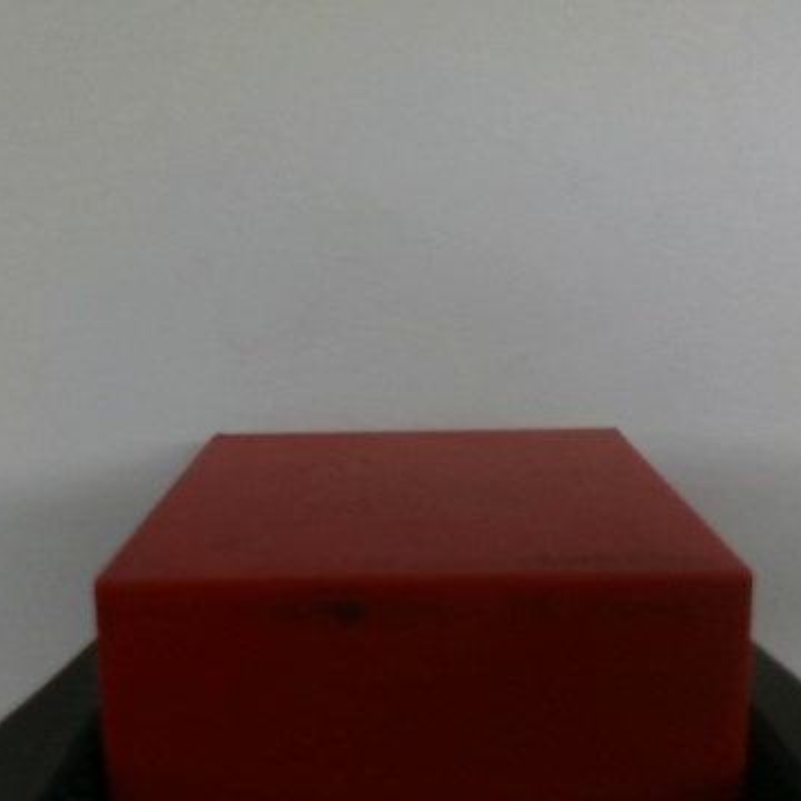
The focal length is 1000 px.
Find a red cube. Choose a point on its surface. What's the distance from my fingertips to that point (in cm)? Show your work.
Where the fingertips would meet: pixel (430, 677), depth ≈ 11.9 cm
Red cube: pixel (423, 612), depth ≈ 7.8 cm
Ahead = object depth − fingertip depth = 7.8 − 11.9 = -4.1 cm
Right of the fingertips ≈ -0.3 cm
Down from the fingertips ≈ -1.6 cm
Distance = √(ahead² + right² + down²) = √((-4.1)² + (-0.3)² + (-1.6)²) = 4.4 cm
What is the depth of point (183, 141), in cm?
12.2
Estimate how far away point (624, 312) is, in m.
0.125
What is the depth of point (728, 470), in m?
0.126
